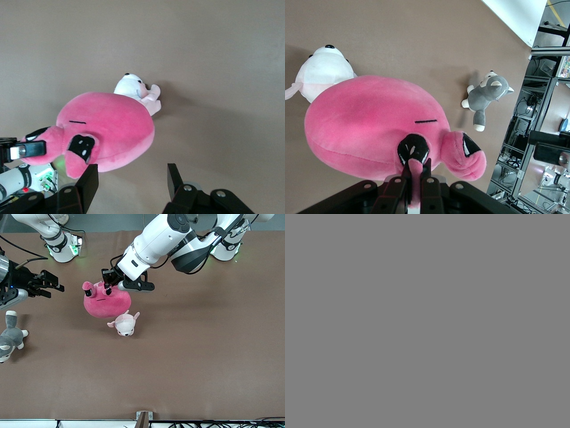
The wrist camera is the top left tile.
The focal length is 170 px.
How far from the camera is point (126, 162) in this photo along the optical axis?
0.28 metres

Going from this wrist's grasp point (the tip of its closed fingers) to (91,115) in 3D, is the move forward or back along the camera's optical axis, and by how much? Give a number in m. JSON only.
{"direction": "forward", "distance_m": 0.105}

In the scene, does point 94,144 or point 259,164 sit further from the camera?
point 259,164

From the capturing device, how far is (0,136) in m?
1.25

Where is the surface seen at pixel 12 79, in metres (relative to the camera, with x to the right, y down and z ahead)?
(-0.804, -0.169, 1.045)

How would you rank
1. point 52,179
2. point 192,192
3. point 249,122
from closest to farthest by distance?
point 192,192 < point 249,122 < point 52,179

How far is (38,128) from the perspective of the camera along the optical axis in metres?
1.00

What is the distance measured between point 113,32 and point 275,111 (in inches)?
23.30

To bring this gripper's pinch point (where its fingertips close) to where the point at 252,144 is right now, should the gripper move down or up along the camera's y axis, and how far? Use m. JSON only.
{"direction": "down", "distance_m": 0.050}

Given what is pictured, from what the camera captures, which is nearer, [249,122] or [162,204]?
[249,122]

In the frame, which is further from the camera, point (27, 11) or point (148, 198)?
point (27, 11)

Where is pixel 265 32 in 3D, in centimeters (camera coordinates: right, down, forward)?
(31.6, -19.6, 44.4)

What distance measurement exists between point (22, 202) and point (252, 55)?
55.6cm

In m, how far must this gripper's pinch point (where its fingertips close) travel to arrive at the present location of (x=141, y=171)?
0.58

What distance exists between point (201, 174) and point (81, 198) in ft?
1.83

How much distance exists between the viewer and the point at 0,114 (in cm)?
119.3

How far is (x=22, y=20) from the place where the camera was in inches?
35.44

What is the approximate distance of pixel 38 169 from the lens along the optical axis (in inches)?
36.82

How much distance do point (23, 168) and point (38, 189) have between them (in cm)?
16.1

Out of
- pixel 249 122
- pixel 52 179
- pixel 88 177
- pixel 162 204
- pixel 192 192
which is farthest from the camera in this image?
pixel 52 179

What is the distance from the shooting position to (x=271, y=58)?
1.469ft

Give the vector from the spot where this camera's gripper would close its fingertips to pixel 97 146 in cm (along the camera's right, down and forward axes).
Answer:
(-5.3, -0.6, 7.5)

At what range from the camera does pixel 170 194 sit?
0.443 feet

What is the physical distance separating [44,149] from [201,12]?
0.53 metres

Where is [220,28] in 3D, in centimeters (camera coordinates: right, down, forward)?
(22.0, -22.7, 49.0)

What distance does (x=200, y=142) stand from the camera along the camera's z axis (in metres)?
0.57

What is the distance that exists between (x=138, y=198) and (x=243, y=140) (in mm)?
489
